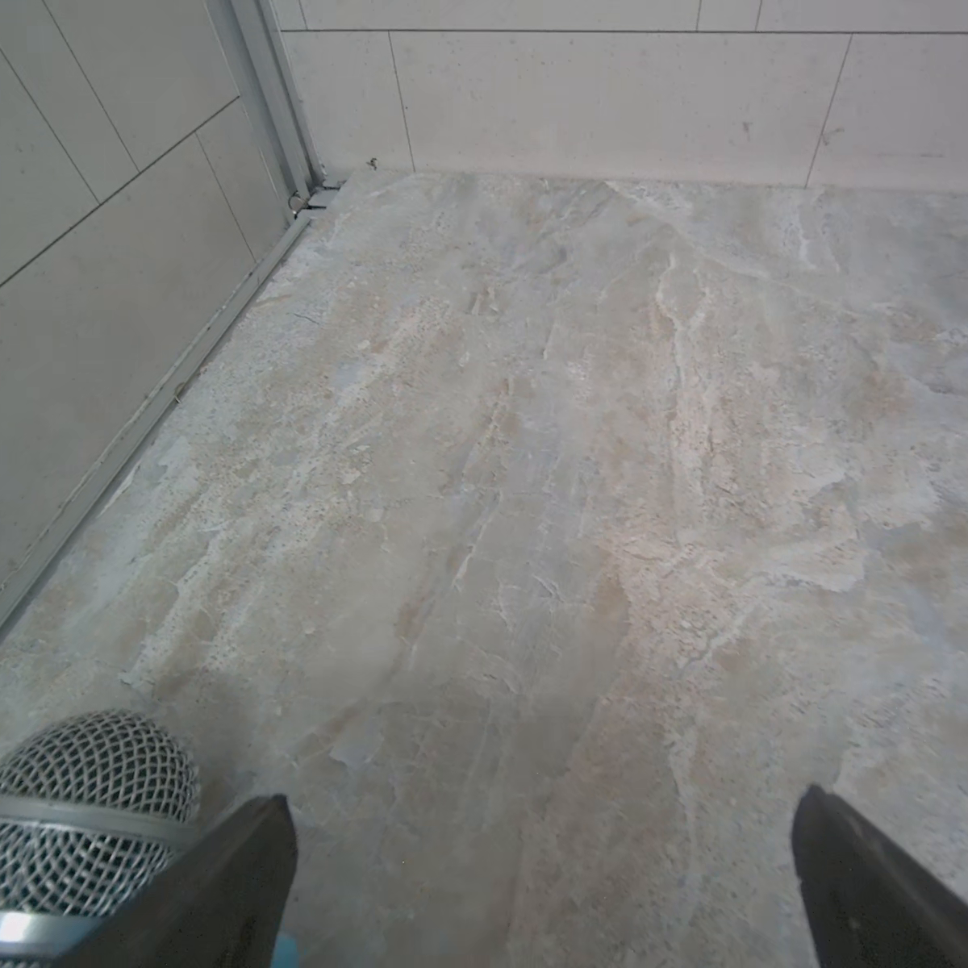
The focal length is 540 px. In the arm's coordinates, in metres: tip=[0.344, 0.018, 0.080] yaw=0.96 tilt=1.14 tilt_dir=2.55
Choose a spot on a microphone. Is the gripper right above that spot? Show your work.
Microphone: pixel (73, 805)
Spot straight below the gripper: (555, 867)
Gap right in the image ≈ -0.106 m
Gap up in the image ≈ 0.006 m
Image right, in the arm's axes = (cos(yaw), sin(yaw)) = (cos(0.96), sin(0.96)) = (0.574, 0.819)
Image up, in the arm's axes = (-sin(yaw), cos(yaw)) = (-0.819, 0.574)
Move = gap right * image right + gap up * image up = -0.106 * (0.574, 0.819) + 0.006 * (-0.819, 0.574) = (-0.066, -0.083) m
New position = tip + move = (0.344, 0.018) + (-0.066, -0.083) = (0.278, -0.065) m
Distance to move = sqrt((-0.066)^2 + (-0.083)^2) = 0.106 m
Lined up (within 0.02 m)? 0.106 >= 0.02, so no
